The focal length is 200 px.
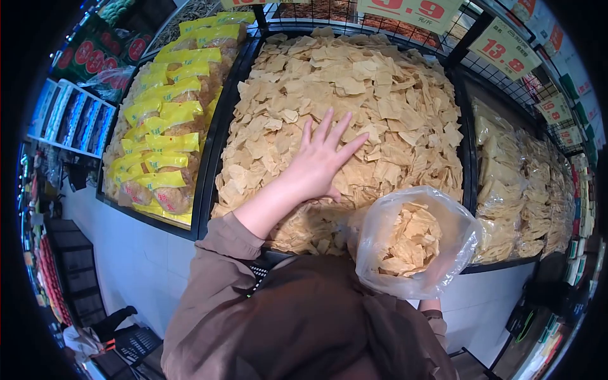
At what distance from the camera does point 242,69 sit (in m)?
0.53

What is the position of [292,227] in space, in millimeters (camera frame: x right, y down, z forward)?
(-55, 88, 489)

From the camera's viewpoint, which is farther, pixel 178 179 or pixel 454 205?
pixel 178 179

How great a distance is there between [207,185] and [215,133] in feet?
0.51

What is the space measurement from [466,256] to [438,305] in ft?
0.87

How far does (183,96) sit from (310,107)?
415 millimetres

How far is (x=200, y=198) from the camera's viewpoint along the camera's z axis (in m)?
0.49

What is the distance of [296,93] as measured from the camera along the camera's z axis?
1.437 feet

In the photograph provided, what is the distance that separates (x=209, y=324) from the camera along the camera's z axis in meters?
0.15

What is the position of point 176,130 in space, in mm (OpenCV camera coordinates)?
(-398, -182, 438)

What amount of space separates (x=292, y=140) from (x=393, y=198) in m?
0.23

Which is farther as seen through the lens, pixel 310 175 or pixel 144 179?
pixel 144 179

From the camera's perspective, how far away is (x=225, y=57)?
19.46 inches

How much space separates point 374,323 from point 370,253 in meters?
0.11

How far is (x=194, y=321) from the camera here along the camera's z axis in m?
0.15

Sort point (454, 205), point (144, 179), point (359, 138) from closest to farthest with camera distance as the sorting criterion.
point (454, 205) < point (359, 138) < point (144, 179)

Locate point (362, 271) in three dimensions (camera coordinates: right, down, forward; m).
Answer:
(0.066, 0.109, 0.250)

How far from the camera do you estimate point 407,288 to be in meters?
0.24

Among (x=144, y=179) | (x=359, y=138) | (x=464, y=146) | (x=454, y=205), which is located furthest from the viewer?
(x=464, y=146)

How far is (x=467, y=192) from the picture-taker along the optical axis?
0.48 meters

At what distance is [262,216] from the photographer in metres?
0.31

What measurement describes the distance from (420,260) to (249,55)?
77.5 cm

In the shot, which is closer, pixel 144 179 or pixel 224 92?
pixel 144 179
